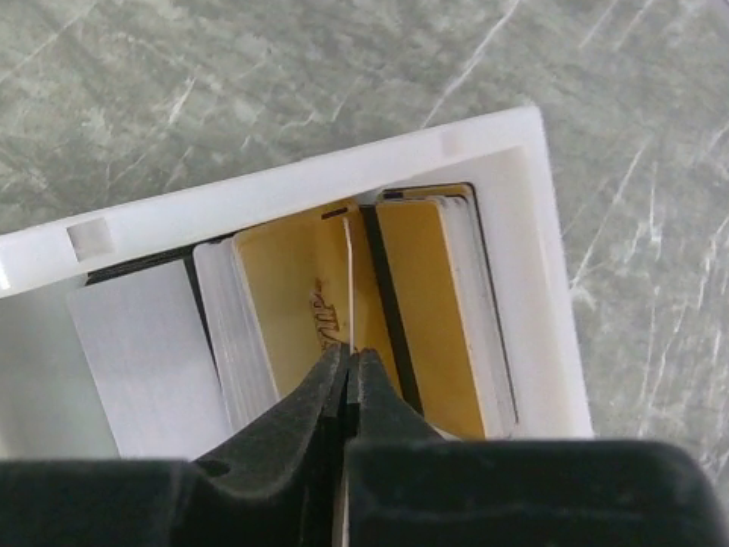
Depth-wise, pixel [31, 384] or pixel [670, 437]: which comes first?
Pixel [31, 384]
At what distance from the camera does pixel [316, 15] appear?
218 mm
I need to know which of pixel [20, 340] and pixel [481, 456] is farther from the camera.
Pixel [20, 340]
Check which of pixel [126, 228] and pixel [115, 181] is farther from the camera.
Pixel [115, 181]
